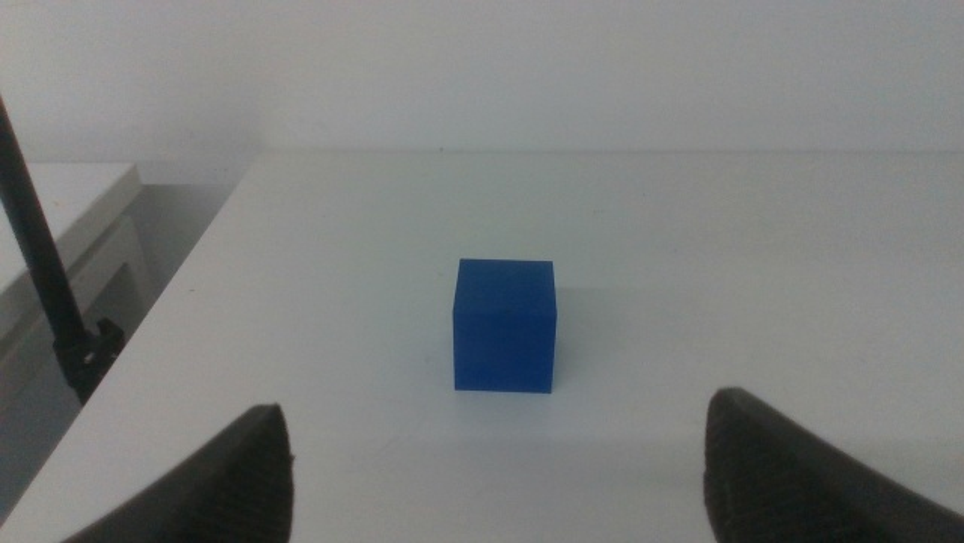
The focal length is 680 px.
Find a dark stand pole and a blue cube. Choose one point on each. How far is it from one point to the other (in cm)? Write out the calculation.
Dark stand pole: at (88, 352), depth ≈ 47.1 cm
Blue cube: at (503, 314), depth ≈ 32.4 cm
Gap across the image ≈ 28.5 cm
Depth gap = 47.1 - 32.4 = 14.7 cm
Distance = √(gap across the image² + depth gap²) = √(28.5² + 14.7²) = 32.1 cm
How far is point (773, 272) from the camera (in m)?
0.450
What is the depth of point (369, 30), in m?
0.575
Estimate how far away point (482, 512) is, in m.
0.292
